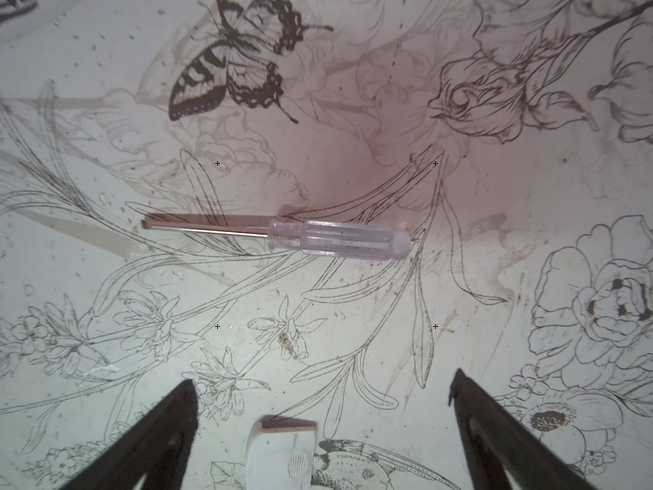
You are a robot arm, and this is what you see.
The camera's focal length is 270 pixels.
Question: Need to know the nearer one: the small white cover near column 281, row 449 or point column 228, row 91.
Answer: point column 228, row 91

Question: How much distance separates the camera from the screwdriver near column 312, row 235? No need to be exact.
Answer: 16 centimetres

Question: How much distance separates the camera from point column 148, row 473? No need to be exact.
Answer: 7 centimetres

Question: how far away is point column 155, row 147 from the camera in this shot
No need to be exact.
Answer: 15 centimetres

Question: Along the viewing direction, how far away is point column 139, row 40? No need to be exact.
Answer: 14 centimetres

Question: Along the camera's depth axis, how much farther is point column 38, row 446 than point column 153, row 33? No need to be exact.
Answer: 4 centimetres

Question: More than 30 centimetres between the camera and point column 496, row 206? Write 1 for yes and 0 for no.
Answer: 0

